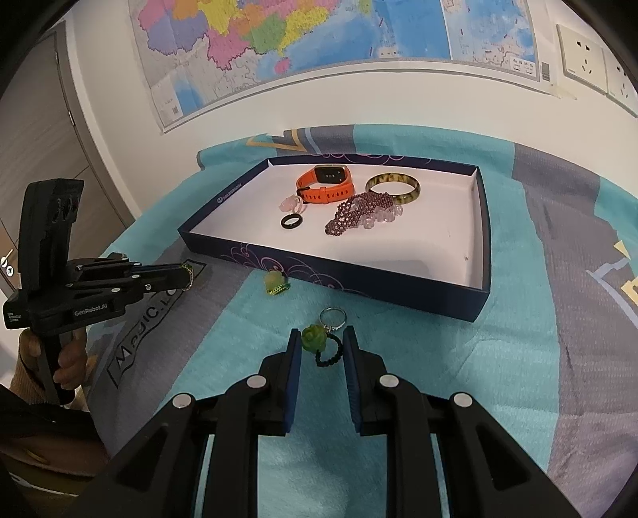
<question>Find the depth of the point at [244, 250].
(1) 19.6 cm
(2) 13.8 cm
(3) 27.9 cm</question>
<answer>1</answer>
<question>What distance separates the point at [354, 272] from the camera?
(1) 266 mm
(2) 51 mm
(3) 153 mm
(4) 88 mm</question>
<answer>3</answer>
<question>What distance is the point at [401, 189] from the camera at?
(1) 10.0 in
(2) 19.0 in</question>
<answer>1</answer>
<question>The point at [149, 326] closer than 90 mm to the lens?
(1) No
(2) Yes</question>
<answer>1</answer>
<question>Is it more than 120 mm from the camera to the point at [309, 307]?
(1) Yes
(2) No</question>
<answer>1</answer>
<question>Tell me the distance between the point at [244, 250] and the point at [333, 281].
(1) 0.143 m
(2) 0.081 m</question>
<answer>2</answer>
